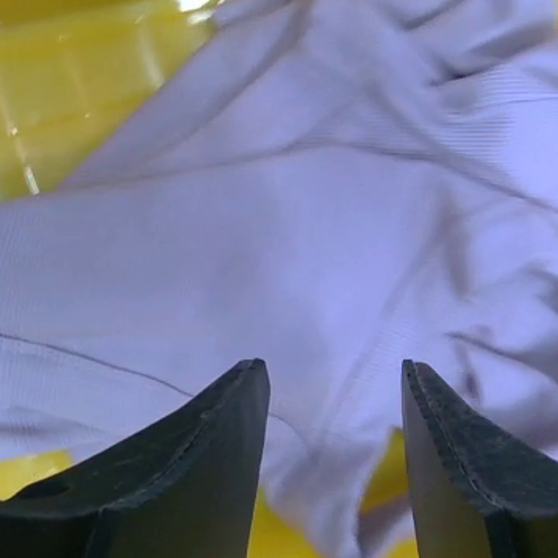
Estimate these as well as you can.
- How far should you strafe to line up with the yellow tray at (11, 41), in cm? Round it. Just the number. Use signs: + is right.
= -11
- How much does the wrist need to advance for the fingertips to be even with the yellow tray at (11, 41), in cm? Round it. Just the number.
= 11
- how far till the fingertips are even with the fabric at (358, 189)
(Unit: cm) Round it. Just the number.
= 9
